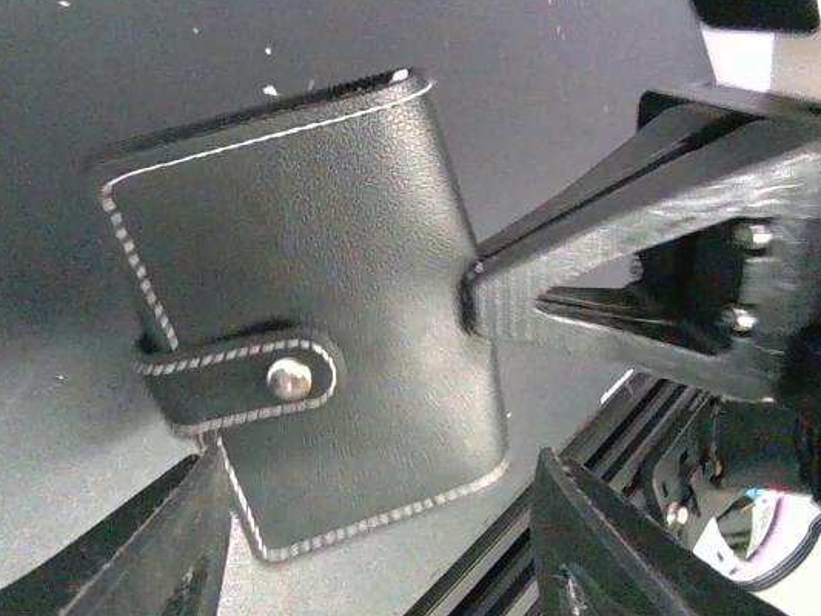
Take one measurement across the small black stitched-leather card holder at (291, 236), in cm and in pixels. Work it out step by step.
Physical span ≈ 7.0 cm
Edges: (137, 368), (459, 284)
Apparent span = √((459 − 137)² + (368 − 284)²) = 333 px
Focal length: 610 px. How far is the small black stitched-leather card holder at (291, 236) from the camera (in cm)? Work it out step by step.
Distance = focal length × physical span ÷ apparent span = 610 × 7.0 ÷ 333 = 12.8 cm
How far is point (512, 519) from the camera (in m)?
0.306
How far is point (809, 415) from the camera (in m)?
0.141
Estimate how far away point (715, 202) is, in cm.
12.6
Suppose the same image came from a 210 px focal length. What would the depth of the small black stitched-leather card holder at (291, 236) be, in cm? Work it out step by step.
Distance = focal length × physical span ÷ apparent span = 210 × 7.0 ÷ 333 = 4.4 cm
